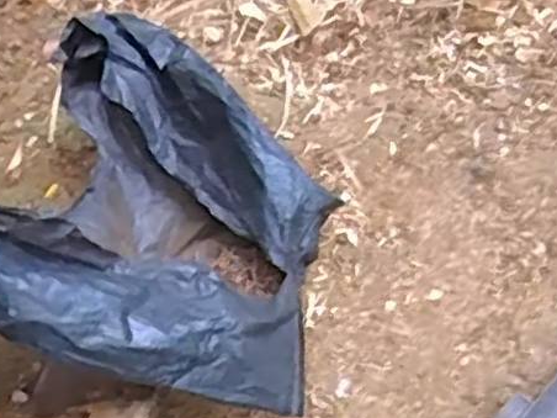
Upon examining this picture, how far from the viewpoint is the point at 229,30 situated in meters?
0.792

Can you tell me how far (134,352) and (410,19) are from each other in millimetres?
411

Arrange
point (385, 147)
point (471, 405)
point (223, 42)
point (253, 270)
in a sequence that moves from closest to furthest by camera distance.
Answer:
point (471, 405), point (253, 270), point (385, 147), point (223, 42)

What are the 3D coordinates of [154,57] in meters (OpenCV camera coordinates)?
(-0.093, -0.115, 0.635)

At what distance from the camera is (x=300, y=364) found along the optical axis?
1.888 ft

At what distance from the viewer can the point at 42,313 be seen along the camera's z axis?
0.481m

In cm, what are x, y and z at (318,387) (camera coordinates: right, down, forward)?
(2.8, 12.2, 56.9)

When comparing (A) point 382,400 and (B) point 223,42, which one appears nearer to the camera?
(A) point 382,400

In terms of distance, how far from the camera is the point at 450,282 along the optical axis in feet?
1.986

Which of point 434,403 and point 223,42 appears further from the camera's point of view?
point 223,42

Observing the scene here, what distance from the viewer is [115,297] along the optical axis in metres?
0.503

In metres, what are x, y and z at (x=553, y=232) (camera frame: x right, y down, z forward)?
(0.207, 0.018, 0.613)

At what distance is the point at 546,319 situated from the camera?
1.898 feet

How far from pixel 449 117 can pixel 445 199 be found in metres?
0.082

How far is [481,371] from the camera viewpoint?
0.567 metres

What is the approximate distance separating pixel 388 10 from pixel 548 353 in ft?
1.146

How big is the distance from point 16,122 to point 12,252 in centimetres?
29.8

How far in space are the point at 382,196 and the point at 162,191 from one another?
174mm

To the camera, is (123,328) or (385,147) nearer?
(123,328)

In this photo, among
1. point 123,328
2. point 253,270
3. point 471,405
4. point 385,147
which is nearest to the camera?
point 123,328

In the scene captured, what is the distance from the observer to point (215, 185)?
623mm

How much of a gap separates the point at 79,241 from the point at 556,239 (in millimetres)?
343

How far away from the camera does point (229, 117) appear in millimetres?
602
